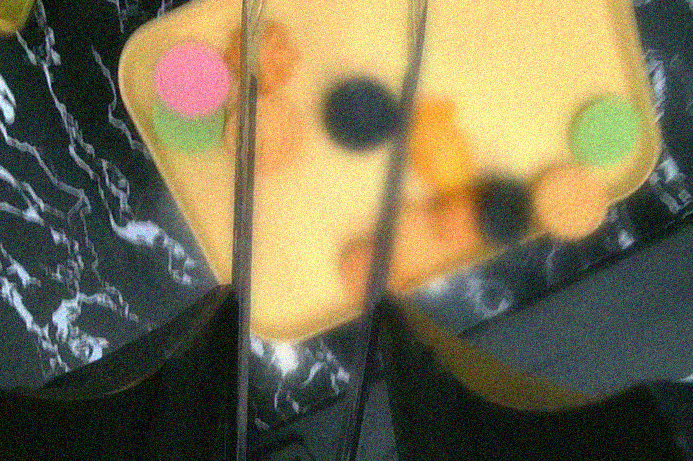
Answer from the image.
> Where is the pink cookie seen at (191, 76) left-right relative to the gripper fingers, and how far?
7.2 centimetres left to line up with the pink cookie seen at (191, 76).
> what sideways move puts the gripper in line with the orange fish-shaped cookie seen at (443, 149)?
8.3 centimetres right, more or less.
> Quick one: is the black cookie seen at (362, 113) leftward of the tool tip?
no
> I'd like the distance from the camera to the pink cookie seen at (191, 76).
Roughly 27.3 centimetres from the viewpoint.
